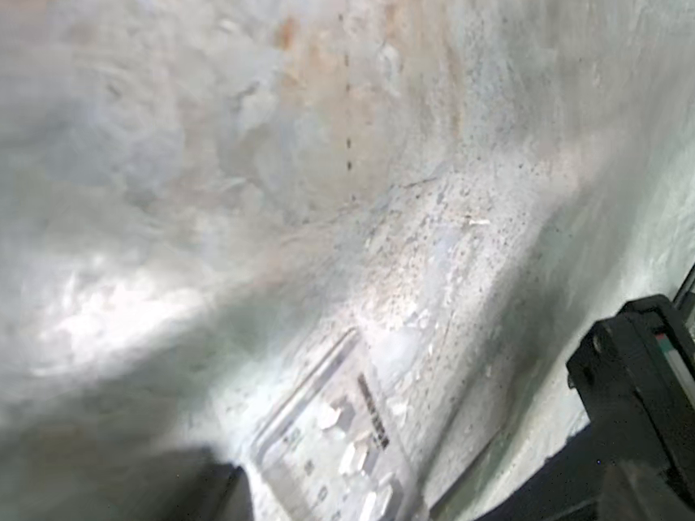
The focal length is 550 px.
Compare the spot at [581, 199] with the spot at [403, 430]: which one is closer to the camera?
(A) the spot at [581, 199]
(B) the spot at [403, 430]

(B) the spot at [403, 430]

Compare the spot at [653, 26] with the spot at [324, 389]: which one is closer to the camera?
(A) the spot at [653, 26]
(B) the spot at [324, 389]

(B) the spot at [324, 389]

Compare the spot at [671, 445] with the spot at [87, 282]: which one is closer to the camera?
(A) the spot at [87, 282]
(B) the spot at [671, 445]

(A) the spot at [87, 282]

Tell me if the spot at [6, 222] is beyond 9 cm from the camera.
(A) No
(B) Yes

(A) No

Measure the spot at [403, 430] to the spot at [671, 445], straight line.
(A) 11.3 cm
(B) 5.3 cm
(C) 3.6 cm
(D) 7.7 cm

(D) 7.7 cm

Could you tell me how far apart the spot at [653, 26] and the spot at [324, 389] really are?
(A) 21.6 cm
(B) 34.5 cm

(A) 21.6 cm

